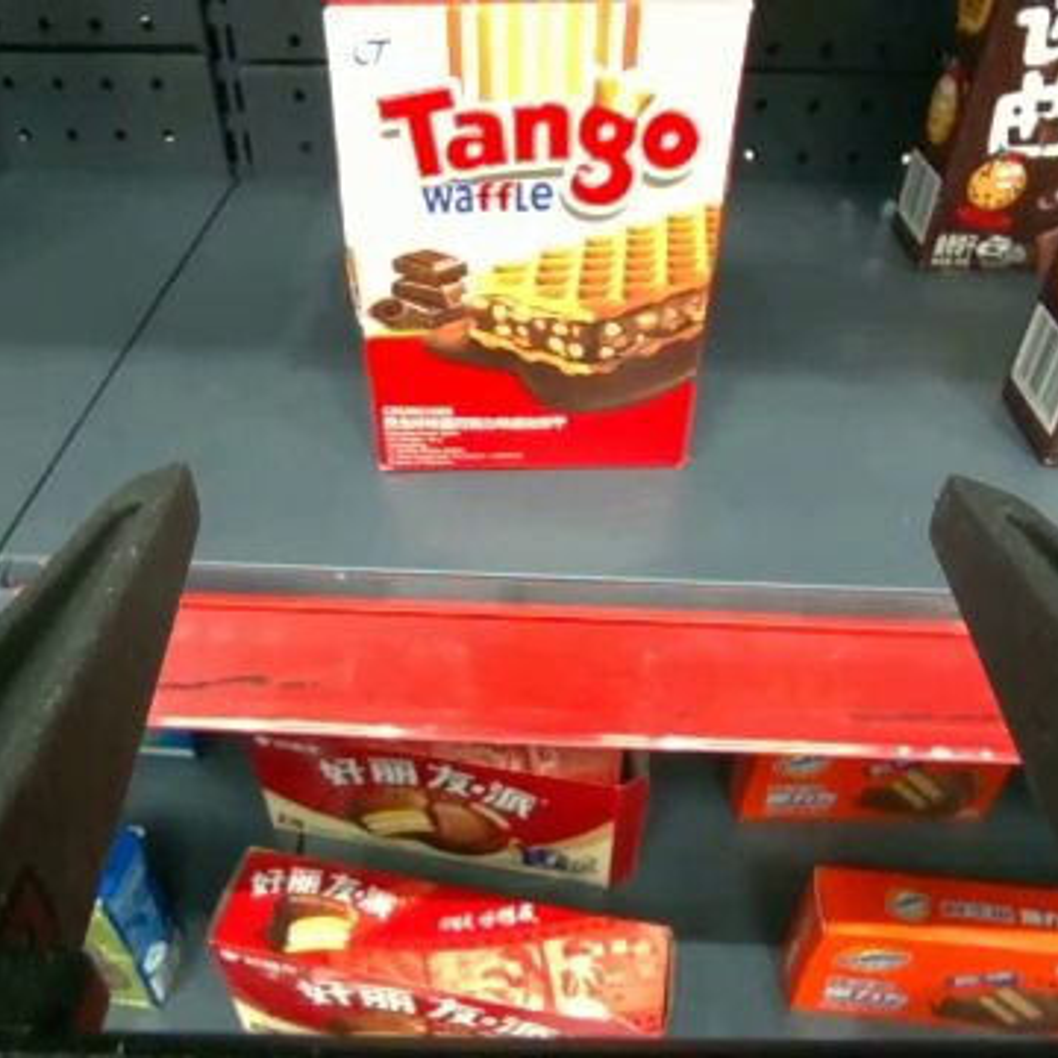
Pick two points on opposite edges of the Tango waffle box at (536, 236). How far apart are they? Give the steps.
Physical size ≈ 9.4 cm
Edge pixels: (345, 236), (718, 236)
Size in pixels = 718 - 345 = 373 px
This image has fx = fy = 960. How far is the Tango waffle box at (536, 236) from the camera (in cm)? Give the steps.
Distance from the camera = focal length · physical size / size in pixels = 960 · 9.4 / 373 = 24.2 cm
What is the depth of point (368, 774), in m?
0.57
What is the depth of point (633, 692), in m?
0.25
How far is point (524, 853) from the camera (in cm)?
59.0
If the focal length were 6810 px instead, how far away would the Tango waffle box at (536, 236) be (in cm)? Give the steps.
Distance from the camera = focal length · physical size / size in pixels = 6810 · 9.4 / 373 = 171.6 cm
